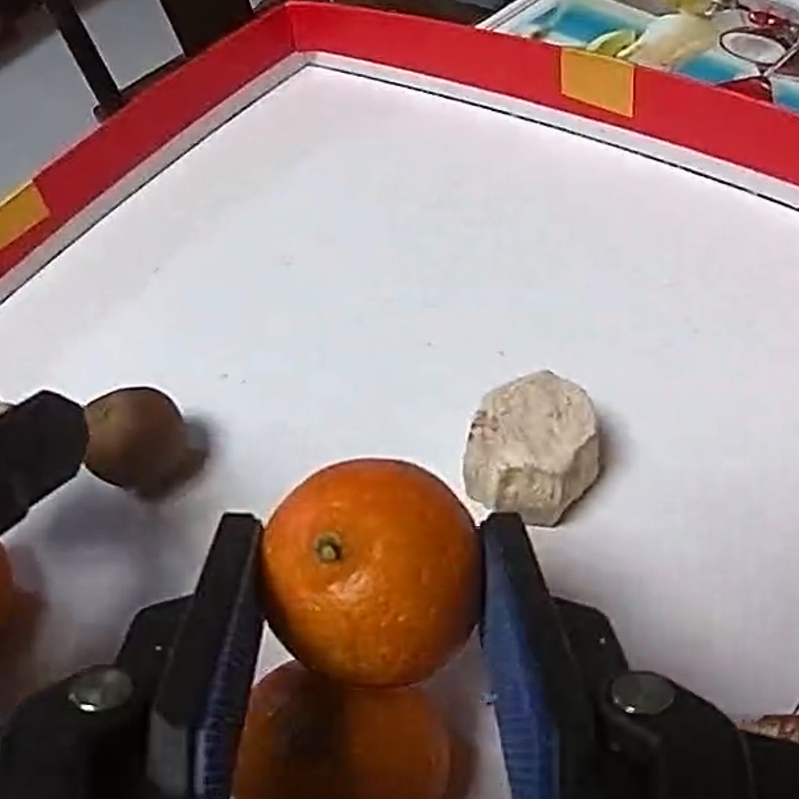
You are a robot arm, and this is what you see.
Would a person carrying the orange near x=370, y=553 over to the beige chunk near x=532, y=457 have to move it toward the right or the left side of the photo? -> right
is a 5.9 cm opening between the fingers wide enough for the orange near x=370, y=553? (yes/no) -> yes
